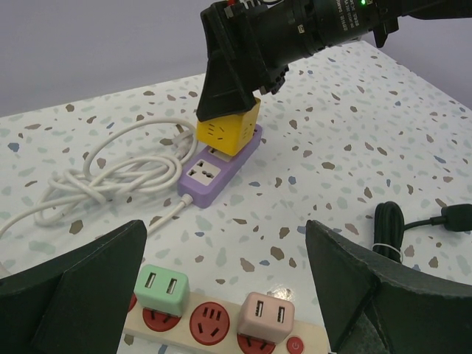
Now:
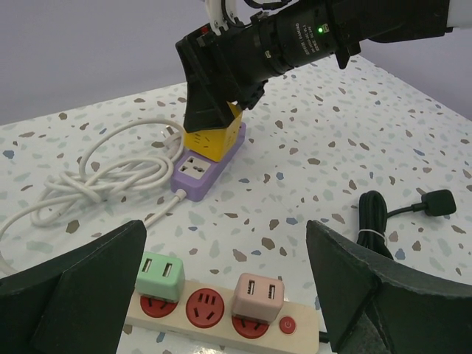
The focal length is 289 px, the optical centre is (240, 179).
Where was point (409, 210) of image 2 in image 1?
[427, 223]
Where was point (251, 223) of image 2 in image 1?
[261, 231]
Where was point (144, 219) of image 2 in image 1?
[149, 222]
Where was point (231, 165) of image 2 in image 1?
[241, 167]
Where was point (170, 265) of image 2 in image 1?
[175, 280]
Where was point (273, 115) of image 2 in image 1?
[288, 114]
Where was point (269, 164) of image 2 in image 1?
[281, 167]
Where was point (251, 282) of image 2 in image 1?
[259, 302]
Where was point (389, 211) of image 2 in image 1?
[406, 223]
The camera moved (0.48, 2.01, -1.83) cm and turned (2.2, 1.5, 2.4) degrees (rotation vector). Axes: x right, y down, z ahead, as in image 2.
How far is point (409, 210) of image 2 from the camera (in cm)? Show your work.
Same point in image 1: (427, 223)
Lens distortion: small
Corrected for the turn = (427, 223) rotated by (-2.2, -1.5, -2.4) degrees = (419, 226)
Shift in y = 226 - 210 = 16 px
Pixels from centre = 226 - 179 = 47 px
Depth = (focal length * move down - pixels from centre * move ahead) / shift = (289 * 2.01 - 47 * (-1.83)) / 16 = (580.89 - (-86.01)) / 16 = 666.9 / 16 = 41.7 cm
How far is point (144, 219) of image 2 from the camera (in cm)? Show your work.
Same point in image 1: (149, 222)
Lens distortion: small
Corrected for the turn = (149, 222) rotated by (-2.2, -1.5, -2.4) degrees = (142, 238)
Shift in y = 238 - 219 = 19 px
Pixels from centre = 238 - 179 = 59 px
Depth = (focal length * move down - pixels from centre * move ahead) / shift = (289 * 2.01 - 59 * (-1.83)) / 19 = (580.89 - (-107.97)) / 19 = 688.86 / 19 = 36.3 cm
